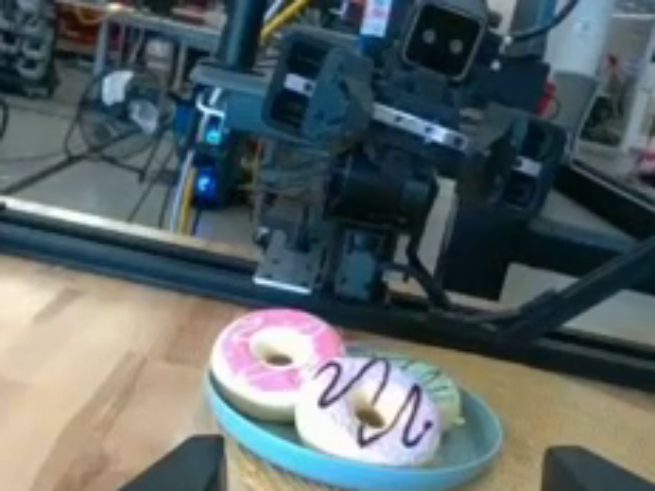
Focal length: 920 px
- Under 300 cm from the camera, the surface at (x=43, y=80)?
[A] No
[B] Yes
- [A]
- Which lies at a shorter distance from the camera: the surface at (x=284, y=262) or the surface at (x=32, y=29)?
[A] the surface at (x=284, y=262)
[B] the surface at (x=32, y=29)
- [A]
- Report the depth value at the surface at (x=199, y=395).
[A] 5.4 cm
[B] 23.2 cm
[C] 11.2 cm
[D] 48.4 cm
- [D]
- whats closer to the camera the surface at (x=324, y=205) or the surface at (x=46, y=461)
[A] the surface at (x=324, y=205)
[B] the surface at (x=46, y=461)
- [B]
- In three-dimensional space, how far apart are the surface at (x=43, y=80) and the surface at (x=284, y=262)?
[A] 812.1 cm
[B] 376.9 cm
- [B]
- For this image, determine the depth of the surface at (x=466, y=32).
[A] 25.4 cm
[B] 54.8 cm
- [B]
